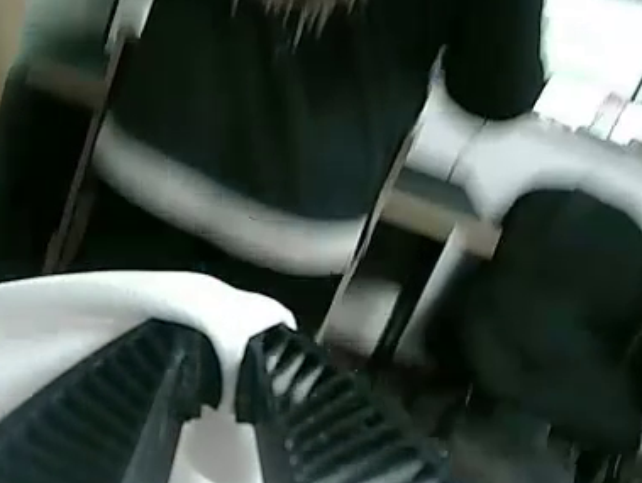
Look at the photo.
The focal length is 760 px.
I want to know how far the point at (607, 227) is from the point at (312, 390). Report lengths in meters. approximately 2.036 m
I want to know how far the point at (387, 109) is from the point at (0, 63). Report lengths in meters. approximately 1.349 m
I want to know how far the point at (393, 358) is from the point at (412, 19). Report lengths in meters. approximately 1.536 m
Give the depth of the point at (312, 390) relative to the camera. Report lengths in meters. approximately 0.109 m
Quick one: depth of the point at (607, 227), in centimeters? approximately 201.0 cm
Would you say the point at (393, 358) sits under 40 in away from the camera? no
